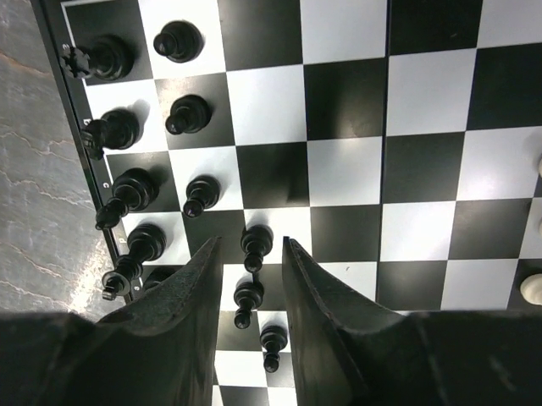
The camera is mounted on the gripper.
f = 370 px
Query: Is the left half of the image free of the part of the black-and-white checked chessboard at (x=373, y=141)?
Result: Yes
Query: In which direction, left or right, would the black-and-white checked chessboard at (x=373, y=141) travel across the frame if it were taken away from the middle?
Result: Right
